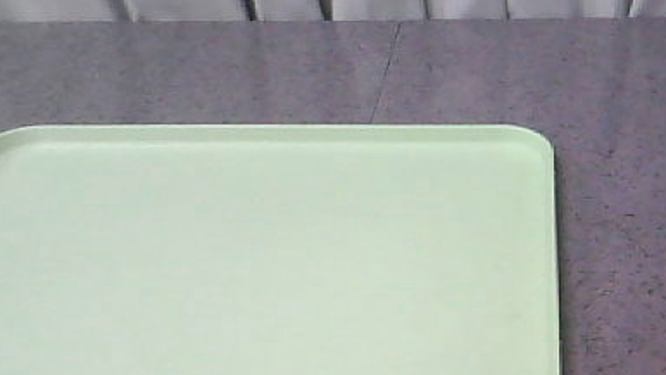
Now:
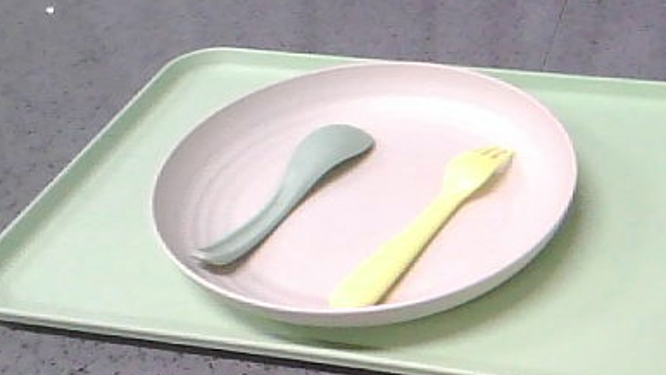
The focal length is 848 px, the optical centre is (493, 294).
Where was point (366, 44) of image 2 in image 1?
[191, 109]
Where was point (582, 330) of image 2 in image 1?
out of view
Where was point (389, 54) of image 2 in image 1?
[215, 118]
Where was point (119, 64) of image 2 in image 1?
out of view
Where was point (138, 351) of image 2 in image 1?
out of view
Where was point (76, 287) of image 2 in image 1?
out of view
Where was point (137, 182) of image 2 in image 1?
out of view
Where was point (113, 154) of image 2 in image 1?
out of view
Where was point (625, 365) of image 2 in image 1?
out of view
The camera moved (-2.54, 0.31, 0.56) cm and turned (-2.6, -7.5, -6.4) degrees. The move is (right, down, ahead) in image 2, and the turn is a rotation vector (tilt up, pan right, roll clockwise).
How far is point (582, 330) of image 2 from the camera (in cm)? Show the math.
Same point in image 1: out of view, so can't triangulate
Depth by eye ≈ 40.6 cm
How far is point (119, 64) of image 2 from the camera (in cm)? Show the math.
Same point in image 1: out of view, so can't triangulate
Depth by eye ≈ 61.9 cm
